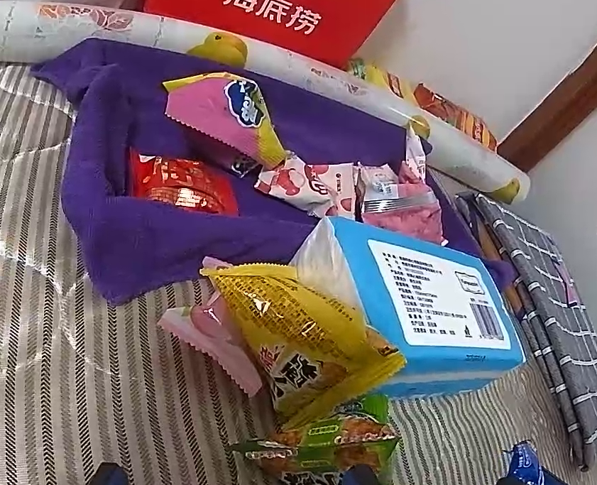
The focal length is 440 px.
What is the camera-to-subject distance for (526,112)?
0.748 m

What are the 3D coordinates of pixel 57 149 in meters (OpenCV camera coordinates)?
(-0.150, -0.069, 0.250)

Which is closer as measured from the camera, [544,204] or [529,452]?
[529,452]

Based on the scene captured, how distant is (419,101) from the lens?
25.42 inches

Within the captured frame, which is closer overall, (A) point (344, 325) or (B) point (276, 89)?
(A) point (344, 325)

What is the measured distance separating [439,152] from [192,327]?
450 mm

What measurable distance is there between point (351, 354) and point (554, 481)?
177 millimetres

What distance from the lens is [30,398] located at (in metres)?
0.147

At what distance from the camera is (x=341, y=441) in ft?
0.521

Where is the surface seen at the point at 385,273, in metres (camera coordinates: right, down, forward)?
(0.046, 0.015, 0.226)

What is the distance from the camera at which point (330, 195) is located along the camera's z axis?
0.321m

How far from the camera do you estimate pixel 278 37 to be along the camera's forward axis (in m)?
0.421

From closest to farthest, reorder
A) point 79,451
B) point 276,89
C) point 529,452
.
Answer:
point 79,451 < point 529,452 < point 276,89

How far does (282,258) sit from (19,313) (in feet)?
0.473

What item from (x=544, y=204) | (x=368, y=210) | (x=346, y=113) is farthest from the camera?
(x=544, y=204)

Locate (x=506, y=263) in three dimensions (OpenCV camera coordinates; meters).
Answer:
(0.196, 0.009, 0.381)

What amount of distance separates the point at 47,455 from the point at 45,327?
0.060 m

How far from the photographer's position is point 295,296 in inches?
7.33

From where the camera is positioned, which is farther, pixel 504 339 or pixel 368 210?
pixel 368 210

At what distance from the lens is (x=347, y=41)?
1.453 ft

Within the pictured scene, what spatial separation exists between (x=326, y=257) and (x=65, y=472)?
163 millimetres

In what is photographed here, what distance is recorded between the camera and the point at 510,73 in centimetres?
66.6

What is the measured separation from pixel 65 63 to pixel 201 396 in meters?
0.274
